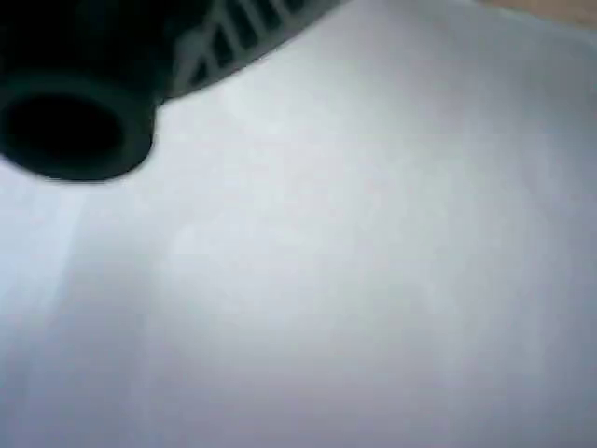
- Give me the range from the camera to the spot at pixel [592, 130]. Round it.
- 16cm.
